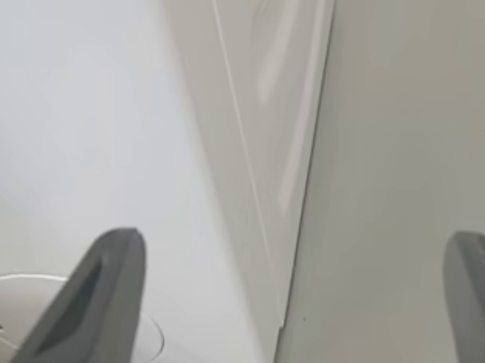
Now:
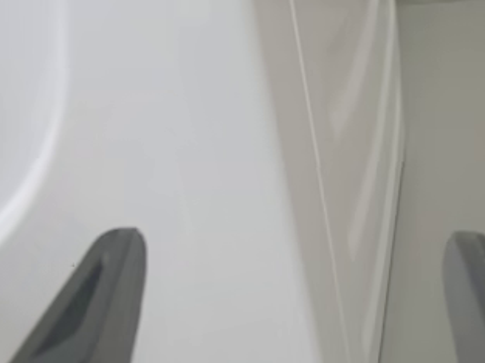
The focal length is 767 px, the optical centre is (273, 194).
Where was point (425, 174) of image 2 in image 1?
[356, 27]
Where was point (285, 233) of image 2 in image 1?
[162, 52]
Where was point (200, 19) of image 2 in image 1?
out of view
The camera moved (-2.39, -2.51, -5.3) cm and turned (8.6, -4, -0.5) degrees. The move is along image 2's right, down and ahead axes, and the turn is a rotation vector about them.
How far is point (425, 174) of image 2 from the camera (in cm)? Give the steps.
Match in image 1: (356, 27)
Lens distortion: small
With the camera's turn undone = (356, 27) rotated by (-8.6, 4, 0.5) degrees = (409, 145)
Disparity in y = 145 - 174 = -29 px
Pixels from centre = 145 - 194 = -49 px
Depth = (focal length · move down - pixels from centre · move ahead) / disparity = (767 · (-2.51) - (-49) · (-5.3)) / (-29) = (-1925.17 - 259.7) / (-29) = -2184.87 / (-29) = 75.3 cm
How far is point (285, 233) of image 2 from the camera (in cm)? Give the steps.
Match in image 1: (162, 52)
Lens distortion: small
With the camera's turn undone = (162, 52) rotated by (-8.6, 4, 0.5) degrees = (218, 169)
Disparity in x = 218 - 285 = -67 px
Pixels from centre = 218 - 273 = -55 px
Depth = (focal length · move right - pixels from centre · move ahead) / disparity = (767 · (-2.39) - (-55) · (-5.3)) / (-67) = (-1833.13 - 291.5) / (-67) = -2124.63 / (-67) = 31.7 cm
